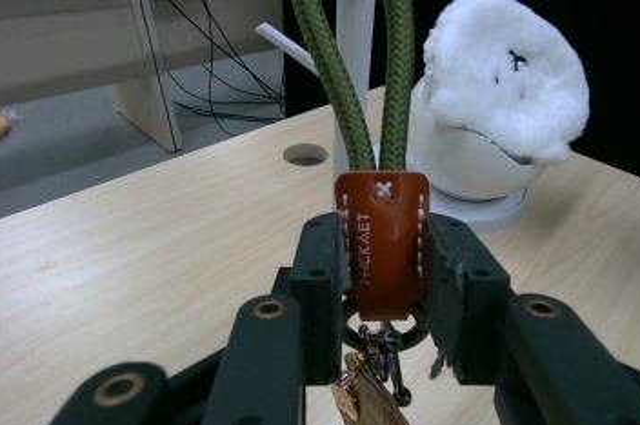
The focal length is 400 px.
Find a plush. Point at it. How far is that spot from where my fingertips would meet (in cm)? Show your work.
Where the fingertips would meet: pixel (386, 244), depth ≈ 11.4 cm
Plush: pixel (506, 86), depth ≈ 31.0 cm
Ahead = object depth - fingertip depth = 31.0 - 11.4 = 19.6 cm
Right of the fingertips ≈ 11.1 cm
Down from the fingertips ≈ -11.2 cm
Distance = √(ahead² + right² + down²) = √(19.6² + 11.1² + (-11.2)²) = 25.2 cm
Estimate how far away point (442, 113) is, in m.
0.287
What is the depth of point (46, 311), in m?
0.256
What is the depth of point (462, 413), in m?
0.222
